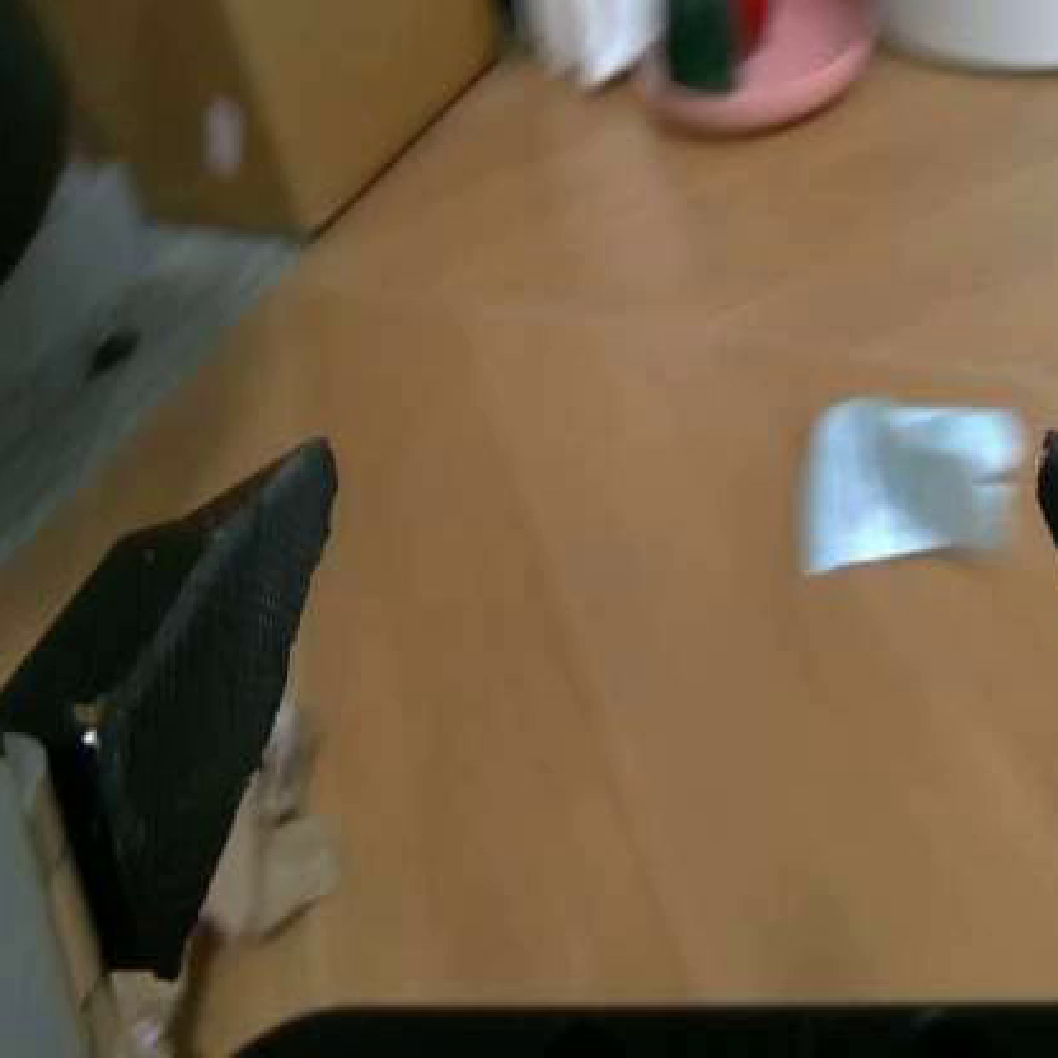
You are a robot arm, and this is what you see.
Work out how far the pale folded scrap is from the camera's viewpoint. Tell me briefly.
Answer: Somewhere near 410 millimeters.
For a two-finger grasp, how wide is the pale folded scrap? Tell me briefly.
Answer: Probably around 103 millimeters.
